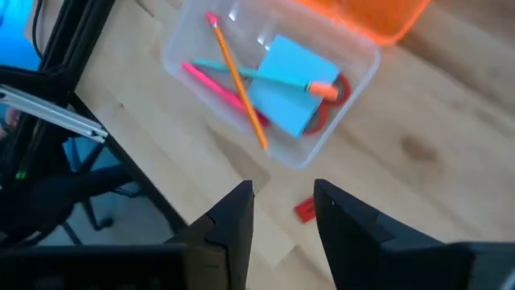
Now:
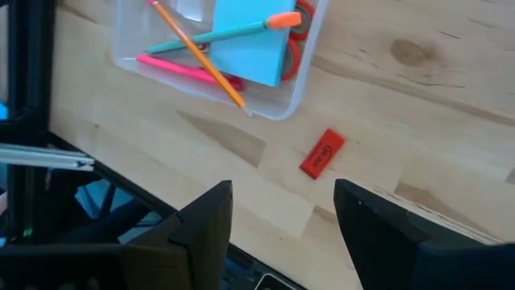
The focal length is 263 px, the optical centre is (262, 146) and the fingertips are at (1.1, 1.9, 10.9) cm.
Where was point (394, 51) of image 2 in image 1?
[404, 145]
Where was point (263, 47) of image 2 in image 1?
[298, 103]
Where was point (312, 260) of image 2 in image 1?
out of view
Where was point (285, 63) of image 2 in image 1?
[311, 121]
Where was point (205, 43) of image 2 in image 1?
[248, 77]
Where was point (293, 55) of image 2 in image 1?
[320, 117]
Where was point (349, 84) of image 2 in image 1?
[360, 157]
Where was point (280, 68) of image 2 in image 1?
[306, 124]
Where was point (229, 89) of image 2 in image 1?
[257, 126]
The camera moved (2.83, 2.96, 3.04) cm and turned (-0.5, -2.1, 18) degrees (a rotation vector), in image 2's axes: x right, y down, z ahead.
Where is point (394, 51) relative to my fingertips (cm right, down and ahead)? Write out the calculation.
Match in image 1: (404, 145)
Lens distortion: small
Without the rotation = (404, 145) rotated by (0.5, 2.1, -18) degrees = (409, 96)
Parallax in y = 96 − 51 = 45 px
Pixels from centre = 96 − 146 = -50 px
Depth = (focal length × move down − pixels from centre × move ahead) ÷ parallax = (263 × 2.96 − (-50) × 3.04) ÷ 45 = (778.48 − (-152)) ÷ 45 = 930.48 ÷ 45 = 20.7 cm
Right of the camera ≈ 10.5 cm
Down from the camera ≈ -7.6 cm
From the fingertips = (right, down, depth) − fingertips = (10.5, -7.6, 20.7) − (1.1, 1.9, 10.9) = (9.4, -9.5, 9.8) cm
Is that point where the fingertips would close? no
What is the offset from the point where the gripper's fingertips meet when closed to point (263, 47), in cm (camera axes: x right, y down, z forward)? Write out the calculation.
Match in image 1: (298, 103)
Lens distortion: small
Without the rotation = (298, 103) rotated by (0.5, 2.1, -18) degrees = (292, 90)
Parallax in y = 90 − 47 = 43 px
Pixels from centre = 90 − 146 = -56 px
Depth = (focal length × move down − pixels from centre × move ahead) ÷ parallax = (263 × 2.96 − (-56) × 3.04) ÷ 43 = (778.48 − (-170.24)) ÷ 43 = 948.72 ÷ 43 = 22.1 cm
Right of the camera = (x − centre x) × depth ÷ focal length = (263 − 262) × 22.1 ÷ 263 = 0.1 cm
Down from the camera = (y − centre y) × depth ÷ focal length = (47 − 146) × 22.1 ÷ 263 = -8.3 cm
From the fingertips = (right, down, depth) − fingertips = (0.1, -8.3, 22.1) − (1.1, 1.9, 10.9) = (-1.0, -10.2, 11.2) cm
Is that point where the fingertips would close? no
